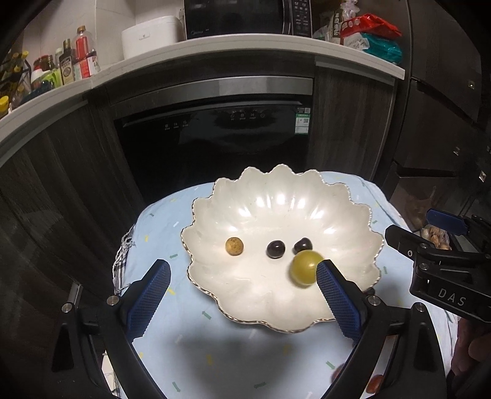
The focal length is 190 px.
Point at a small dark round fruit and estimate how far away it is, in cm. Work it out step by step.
Position in the image: (275, 249)
Opposite edges: (266, 249), (285, 249)
Size in the image = 285 - 266 = 19 px
Actual size: about 2.8 cm
Depth = focal length * actual size / size in the image = 190 * 2.8 / 19 = 28.0 cm
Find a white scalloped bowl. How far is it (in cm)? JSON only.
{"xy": [260, 208], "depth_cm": 34.3}
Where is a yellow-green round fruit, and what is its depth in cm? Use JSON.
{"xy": [302, 269], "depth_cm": 21.7}
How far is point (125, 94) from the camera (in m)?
0.377
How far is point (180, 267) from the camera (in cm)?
27.7
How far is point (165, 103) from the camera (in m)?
0.420
